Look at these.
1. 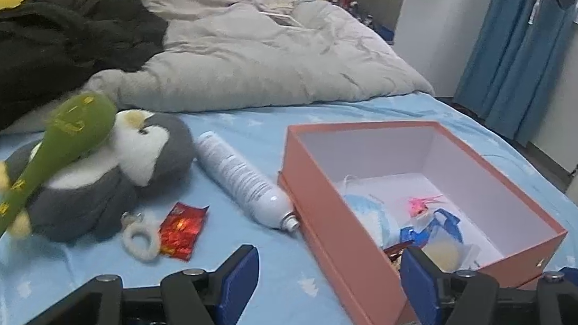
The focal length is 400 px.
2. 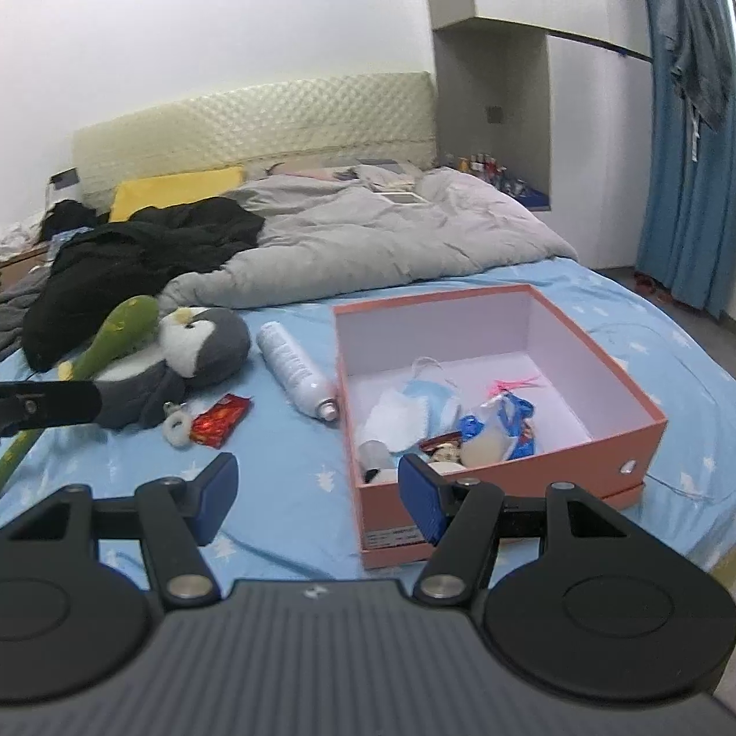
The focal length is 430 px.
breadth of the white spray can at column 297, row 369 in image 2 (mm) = 58
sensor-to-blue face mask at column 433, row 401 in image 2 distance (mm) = 531
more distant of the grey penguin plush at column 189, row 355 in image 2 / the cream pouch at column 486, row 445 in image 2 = grey penguin plush
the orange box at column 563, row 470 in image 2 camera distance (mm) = 316
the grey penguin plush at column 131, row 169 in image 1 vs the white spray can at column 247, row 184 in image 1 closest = grey penguin plush
